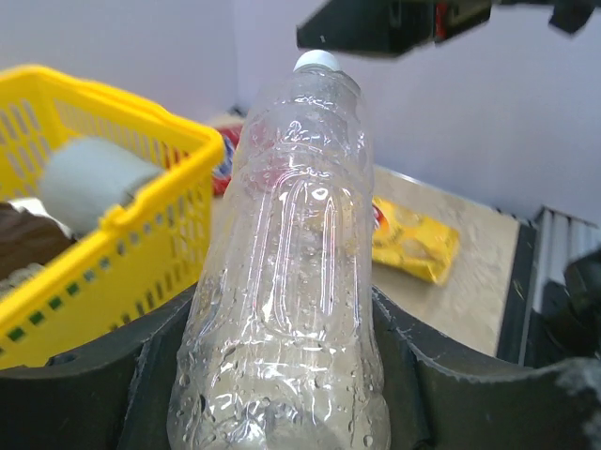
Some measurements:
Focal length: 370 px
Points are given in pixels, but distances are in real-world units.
1. What is the direct line distance between the point at (193, 61) and the point at (16, 337)? Use a full sentence.
The point at (193, 61) and the point at (16, 337) are 65.2 centimeters apart.
2. dist the point at (208, 75) to the point at (48, 77)? Use a full sentence.
The point at (208, 75) and the point at (48, 77) are 39.4 centimeters apart.
3. From the camera, how far is the point at (146, 126)? Use a full sentence.
The point at (146, 126) has a depth from the camera of 41.8 centimeters.
